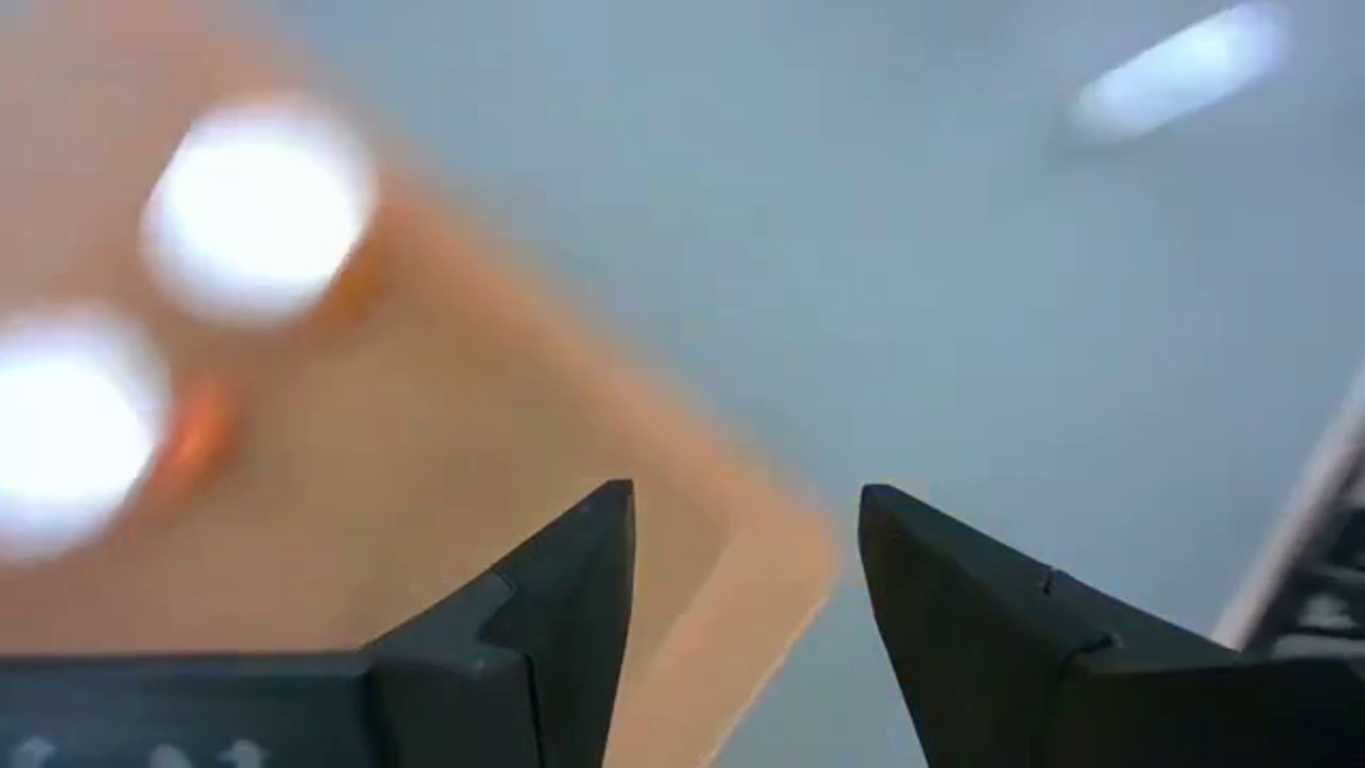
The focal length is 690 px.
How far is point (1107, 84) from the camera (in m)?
0.314
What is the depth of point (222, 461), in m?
0.224
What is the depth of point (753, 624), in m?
0.276
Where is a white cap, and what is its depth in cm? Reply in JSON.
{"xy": [259, 214], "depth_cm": 17.3}
